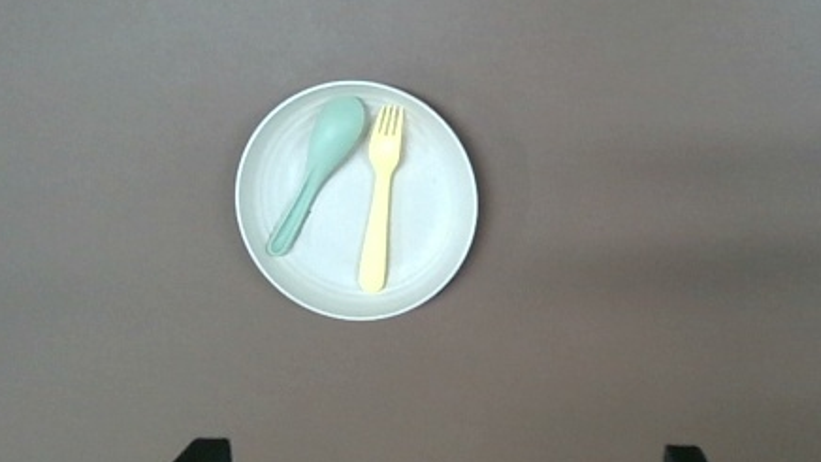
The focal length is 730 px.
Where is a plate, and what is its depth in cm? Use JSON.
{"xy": [434, 210], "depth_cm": 61.9}
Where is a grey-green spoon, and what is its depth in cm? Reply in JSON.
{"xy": [336, 134], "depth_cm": 58.8}
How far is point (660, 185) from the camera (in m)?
0.61
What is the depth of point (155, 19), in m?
0.60
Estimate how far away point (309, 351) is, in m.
0.65
